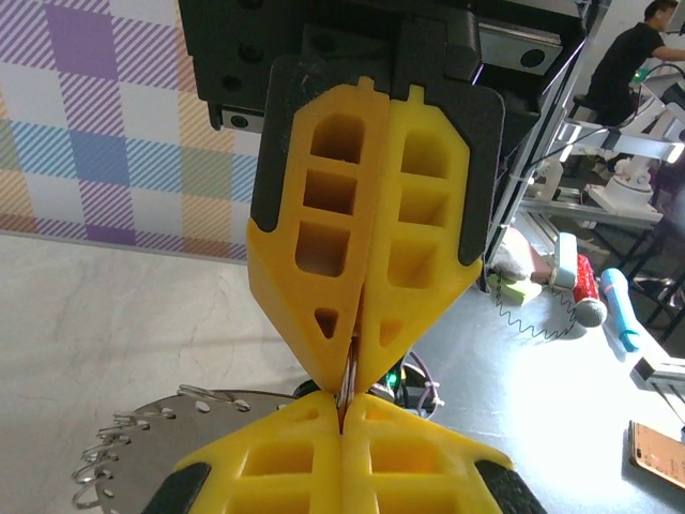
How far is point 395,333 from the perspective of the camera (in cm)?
8.7

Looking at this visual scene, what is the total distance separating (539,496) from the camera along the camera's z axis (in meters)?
0.47

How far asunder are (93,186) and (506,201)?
720mm

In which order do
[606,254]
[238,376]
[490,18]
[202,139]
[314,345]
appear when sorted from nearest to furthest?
[314,345]
[490,18]
[238,376]
[202,139]
[606,254]

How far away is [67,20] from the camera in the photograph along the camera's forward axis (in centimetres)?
58.8

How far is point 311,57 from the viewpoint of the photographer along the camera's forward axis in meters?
0.09

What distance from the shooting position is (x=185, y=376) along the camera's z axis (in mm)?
519

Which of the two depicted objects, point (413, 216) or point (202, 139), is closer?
point (413, 216)

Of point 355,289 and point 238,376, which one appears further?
point 238,376

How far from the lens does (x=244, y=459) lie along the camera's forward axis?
6.7cm

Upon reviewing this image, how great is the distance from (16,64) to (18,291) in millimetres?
338

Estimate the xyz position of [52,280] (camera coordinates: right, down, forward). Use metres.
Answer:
(-0.420, 0.032, 0.617)

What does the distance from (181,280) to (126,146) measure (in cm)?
24.4

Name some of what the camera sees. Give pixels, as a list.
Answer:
- keyring (350, 373)
- keys (130, 434)

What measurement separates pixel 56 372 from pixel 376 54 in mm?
555

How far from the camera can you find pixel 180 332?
0.58 meters

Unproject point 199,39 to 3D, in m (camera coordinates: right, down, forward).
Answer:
(-0.034, -0.055, 0.104)

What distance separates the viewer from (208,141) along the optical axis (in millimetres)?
690
